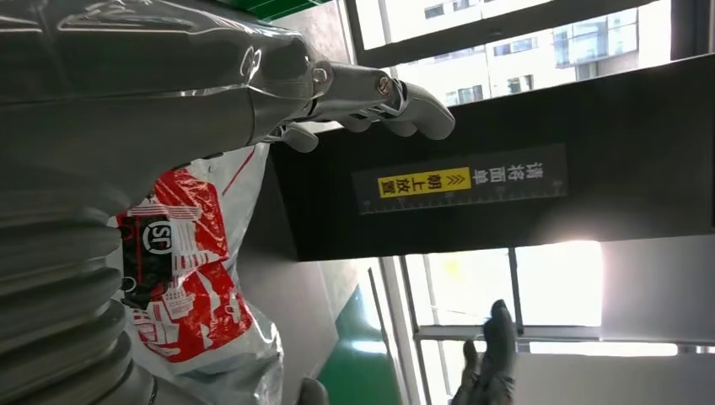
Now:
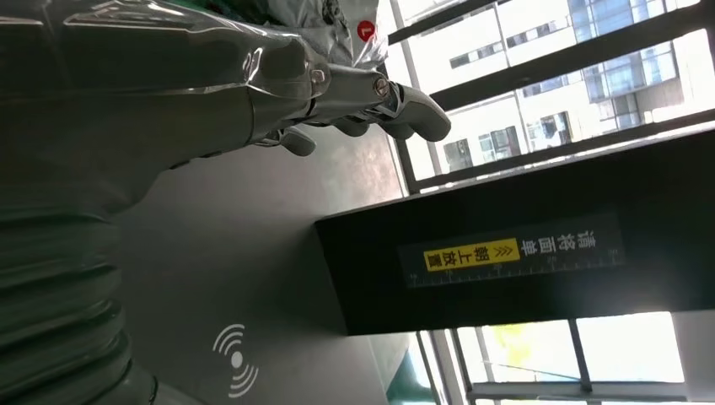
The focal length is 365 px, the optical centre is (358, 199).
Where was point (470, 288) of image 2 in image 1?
[421, 215]
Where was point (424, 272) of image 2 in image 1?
[377, 198]
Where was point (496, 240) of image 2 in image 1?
[449, 168]
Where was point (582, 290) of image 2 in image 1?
[524, 220]
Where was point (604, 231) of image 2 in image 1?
[552, 163]
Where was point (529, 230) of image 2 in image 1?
[482, 160]
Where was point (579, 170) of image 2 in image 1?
[537, 102]
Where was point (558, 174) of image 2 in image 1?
[517, 104]
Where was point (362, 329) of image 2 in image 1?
[313, 255]
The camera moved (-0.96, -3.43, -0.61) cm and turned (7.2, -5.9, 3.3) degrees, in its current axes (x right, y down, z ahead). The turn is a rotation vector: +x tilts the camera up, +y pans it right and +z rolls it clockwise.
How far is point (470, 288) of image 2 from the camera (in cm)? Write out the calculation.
Same point in image 1: (421, 215)
Lens distortion: small
With the camera's turn undone = (421, 215) rotated by (-7.2, 5.9, -3.3) degrees = (464, 257)
Parallax in y = 257 - 288 = -31 px
Pixels from centre = 257 - 199 = 58 px
Depth = (focal length × move down - pixels from centre × move ahead) / parallax = (365 × (-3.43) - 58 × (-0.61)) / (-31) = (-1251.95 - (-35.38)) / (-31) = -1216.57 / (-31) = 39.2 cm
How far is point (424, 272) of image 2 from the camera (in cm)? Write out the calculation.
Same point in image 1: (377, 198)
Lens distortion: small
With the camera's turn undone = (377, 198) rotated by (-7.2, 5.9, -3.3) degrees = (417, 242)
Parallax in y = 242 - 272 = -30 px
Pixels from centre = 242 - 199 = 43 px
Depth = (focal length × move down - pixels from centre × move ahead) / parallax = (365 × (-3.43) - 43 × (-0.61)) / (-30) = (-1251.95 - (-26.23)) / (-30) = -1225.72 / (-30) = 40.9 cm
